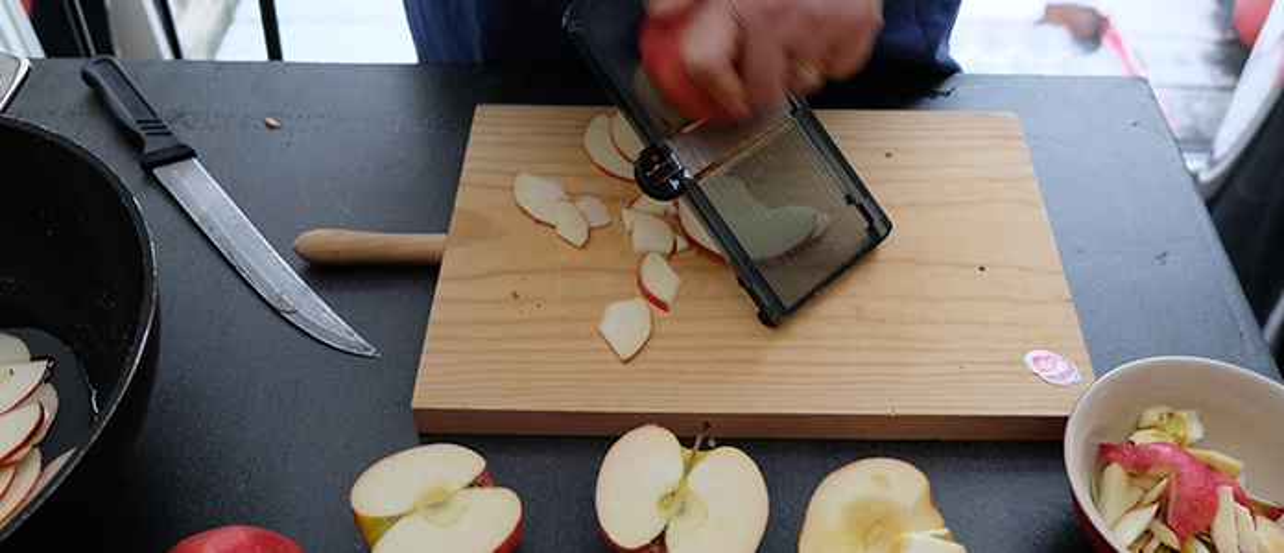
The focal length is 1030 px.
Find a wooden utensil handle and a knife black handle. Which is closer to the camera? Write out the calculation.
Wooden utensil handle: at (369, 247), depth ≈ 55.9 cm
Knife black handle: at (133, 113), depth ≈ 62.3 cm
Compare the depths: 55.9 < 62.3
Answer: wooden utensil handle
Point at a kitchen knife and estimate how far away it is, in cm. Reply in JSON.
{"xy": [218, 211], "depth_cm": 58.0}
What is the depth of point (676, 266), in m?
0.554
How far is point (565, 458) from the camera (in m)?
0.501
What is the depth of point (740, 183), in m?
0.536
